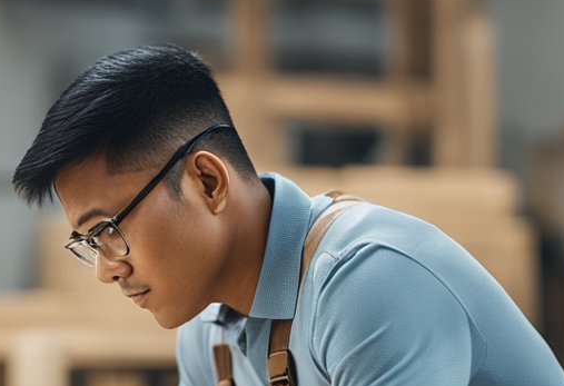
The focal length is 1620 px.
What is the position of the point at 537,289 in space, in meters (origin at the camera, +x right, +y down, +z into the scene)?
(1.38, 0.53, 8.85)

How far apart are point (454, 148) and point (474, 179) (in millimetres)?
1218

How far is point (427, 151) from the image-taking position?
8958 mm

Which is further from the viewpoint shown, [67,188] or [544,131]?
[544,131]

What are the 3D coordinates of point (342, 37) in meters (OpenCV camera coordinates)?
(0.34, -0.88, 9.21)

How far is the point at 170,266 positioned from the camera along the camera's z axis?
2264 mm

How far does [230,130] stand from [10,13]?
641cm

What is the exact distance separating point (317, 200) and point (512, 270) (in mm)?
4656

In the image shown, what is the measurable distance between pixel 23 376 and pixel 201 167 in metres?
4.17

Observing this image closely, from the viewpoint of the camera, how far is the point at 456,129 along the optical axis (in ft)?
28.1

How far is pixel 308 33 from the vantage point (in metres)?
9.10

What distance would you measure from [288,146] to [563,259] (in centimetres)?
163

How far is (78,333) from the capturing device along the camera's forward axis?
6.51 meters

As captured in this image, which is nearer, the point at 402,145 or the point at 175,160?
the point at 175,160

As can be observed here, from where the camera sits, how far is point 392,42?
357 inches

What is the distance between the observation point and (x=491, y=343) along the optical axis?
2.13 meters

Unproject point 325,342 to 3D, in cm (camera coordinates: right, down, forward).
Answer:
(6, 19, 210)

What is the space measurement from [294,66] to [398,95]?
2.54ft

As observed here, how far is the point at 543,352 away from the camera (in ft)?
7.27

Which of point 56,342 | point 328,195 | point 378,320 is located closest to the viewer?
point 378,320

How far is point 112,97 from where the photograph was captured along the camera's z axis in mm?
2214

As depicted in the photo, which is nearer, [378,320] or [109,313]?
[378,320]

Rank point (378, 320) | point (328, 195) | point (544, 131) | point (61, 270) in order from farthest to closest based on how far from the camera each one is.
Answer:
point (544, 131)
point (61, 270)
point (328, 195)
point (378, 320)
